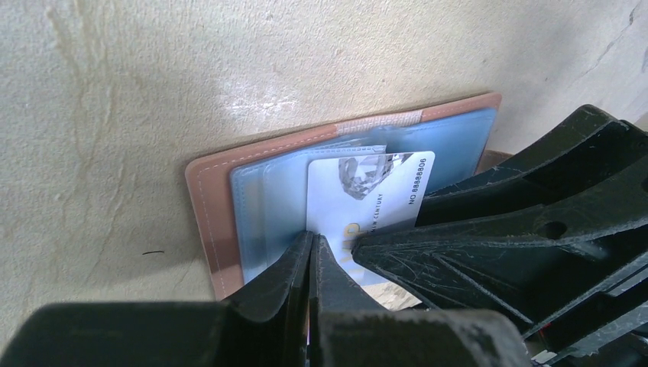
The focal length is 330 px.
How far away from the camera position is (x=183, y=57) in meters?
0.091

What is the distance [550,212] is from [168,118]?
5.45 inches

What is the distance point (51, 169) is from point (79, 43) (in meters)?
0.036

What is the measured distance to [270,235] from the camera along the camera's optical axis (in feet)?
0.462

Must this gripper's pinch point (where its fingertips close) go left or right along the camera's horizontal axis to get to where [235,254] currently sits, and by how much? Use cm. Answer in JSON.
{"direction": "left", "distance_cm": 3.1}

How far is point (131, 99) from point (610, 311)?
0.181 meters

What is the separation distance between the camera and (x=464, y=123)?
0.167m

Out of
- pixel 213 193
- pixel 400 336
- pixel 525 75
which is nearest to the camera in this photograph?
pixel 400 336

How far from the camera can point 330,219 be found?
0.149 m

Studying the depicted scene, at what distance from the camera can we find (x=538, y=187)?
14.9cm

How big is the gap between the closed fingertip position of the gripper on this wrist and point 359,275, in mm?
48

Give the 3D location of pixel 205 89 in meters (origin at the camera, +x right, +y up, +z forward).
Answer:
(-0.037, 0.029, 0.098)

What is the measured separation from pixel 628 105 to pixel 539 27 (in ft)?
0.690

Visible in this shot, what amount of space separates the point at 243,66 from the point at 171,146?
3.4cm

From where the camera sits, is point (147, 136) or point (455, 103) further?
point (455, 103)

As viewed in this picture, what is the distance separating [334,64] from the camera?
4.60 inches

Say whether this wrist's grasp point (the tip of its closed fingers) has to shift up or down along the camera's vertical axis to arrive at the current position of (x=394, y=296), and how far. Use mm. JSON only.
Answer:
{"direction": "down", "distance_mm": 62}

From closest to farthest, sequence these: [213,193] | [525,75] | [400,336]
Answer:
[400,336] < [213,193] < [525,75]

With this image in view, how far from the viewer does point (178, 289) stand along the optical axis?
0.137 metres

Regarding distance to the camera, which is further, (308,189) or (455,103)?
(455,103)

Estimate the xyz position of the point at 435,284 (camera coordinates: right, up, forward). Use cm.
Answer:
(4.9, -4.5, 14.9)

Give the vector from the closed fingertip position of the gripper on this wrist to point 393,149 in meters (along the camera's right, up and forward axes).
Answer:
(0.038, 0.041, 0.004)

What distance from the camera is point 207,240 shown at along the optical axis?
0.415 feet

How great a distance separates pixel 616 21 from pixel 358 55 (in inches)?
7.67

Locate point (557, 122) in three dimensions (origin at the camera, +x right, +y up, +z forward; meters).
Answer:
(0.167, 0.047, 0.237)

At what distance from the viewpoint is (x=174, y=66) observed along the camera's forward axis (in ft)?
0.298

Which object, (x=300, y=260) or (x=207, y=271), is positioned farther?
(x=207, y=271)
